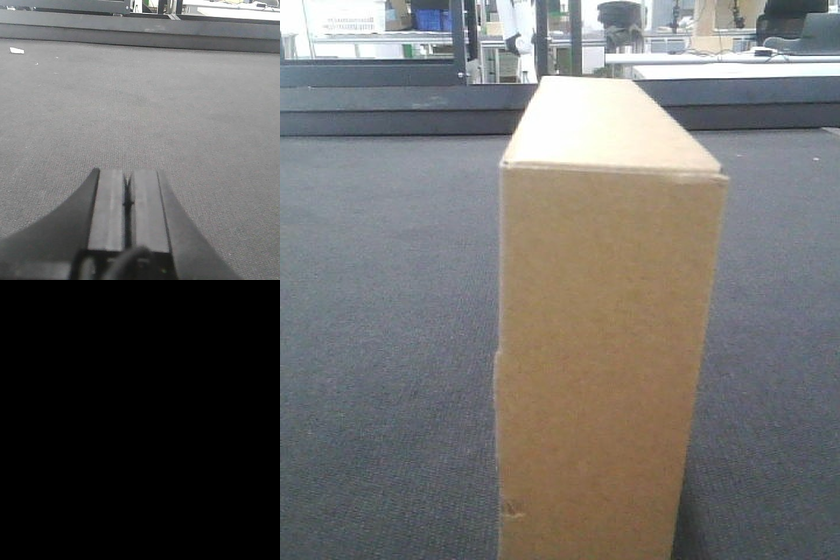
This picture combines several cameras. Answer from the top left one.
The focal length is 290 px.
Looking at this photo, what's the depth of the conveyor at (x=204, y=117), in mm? approx. 490 mm
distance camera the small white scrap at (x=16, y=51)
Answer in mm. approx. 735 mm
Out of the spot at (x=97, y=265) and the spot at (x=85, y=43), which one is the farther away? the spot at (x=85, y=43)
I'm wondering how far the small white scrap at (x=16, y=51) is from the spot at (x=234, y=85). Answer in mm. approx. 549 mm
